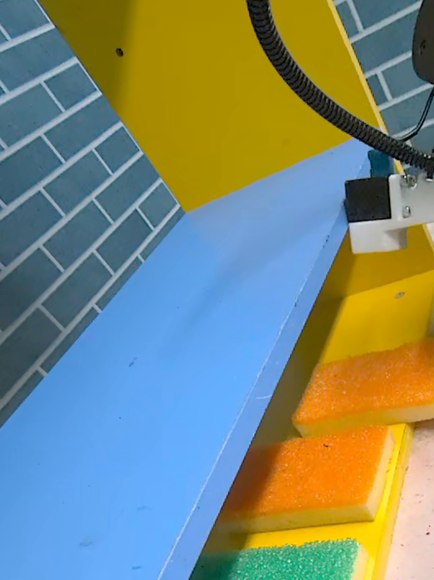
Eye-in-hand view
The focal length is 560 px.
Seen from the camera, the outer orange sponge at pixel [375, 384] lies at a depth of 0.40 meters.
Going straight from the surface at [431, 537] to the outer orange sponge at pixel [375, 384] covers 0.13 meters.
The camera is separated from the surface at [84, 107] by 0.93 meters.
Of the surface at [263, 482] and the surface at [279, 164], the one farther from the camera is the surface at [279, 164].
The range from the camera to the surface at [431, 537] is 0.30 meters.
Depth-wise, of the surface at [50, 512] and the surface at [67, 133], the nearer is the surface at [50, 512].
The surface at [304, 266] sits 0.35 meters from the camera.
